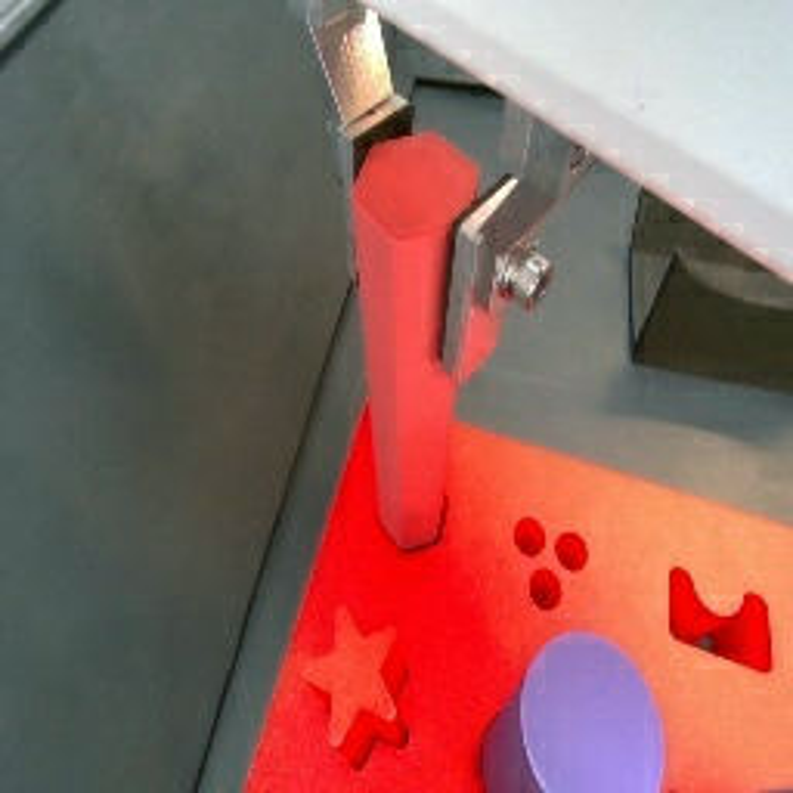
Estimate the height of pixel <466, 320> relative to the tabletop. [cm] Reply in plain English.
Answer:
It's 18cm up.
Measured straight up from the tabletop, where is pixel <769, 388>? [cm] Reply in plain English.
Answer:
Its height is 0cm.
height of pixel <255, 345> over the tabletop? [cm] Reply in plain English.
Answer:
Its height is 4cm.
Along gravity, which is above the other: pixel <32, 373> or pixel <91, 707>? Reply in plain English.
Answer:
Pixel <32, 373> is higher.
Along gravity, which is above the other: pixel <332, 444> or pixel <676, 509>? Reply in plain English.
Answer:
Pixel <676, 509> is higher.
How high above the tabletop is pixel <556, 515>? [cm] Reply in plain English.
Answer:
Its height is 5cm.
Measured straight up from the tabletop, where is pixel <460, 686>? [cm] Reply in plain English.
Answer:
It's 5cm up.
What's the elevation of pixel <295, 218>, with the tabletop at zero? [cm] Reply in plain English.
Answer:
It's 5cm up.
